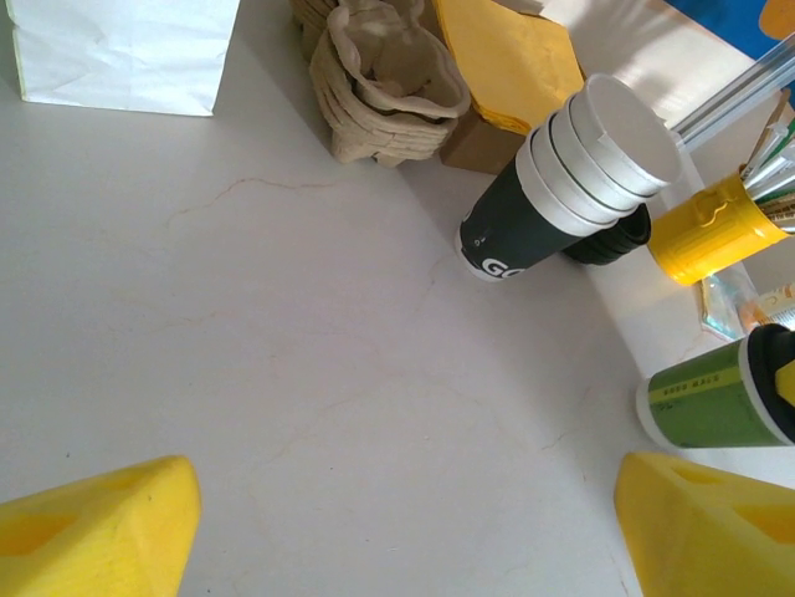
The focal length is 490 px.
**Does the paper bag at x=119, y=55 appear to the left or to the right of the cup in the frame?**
Left

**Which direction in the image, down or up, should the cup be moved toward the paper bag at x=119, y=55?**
Up

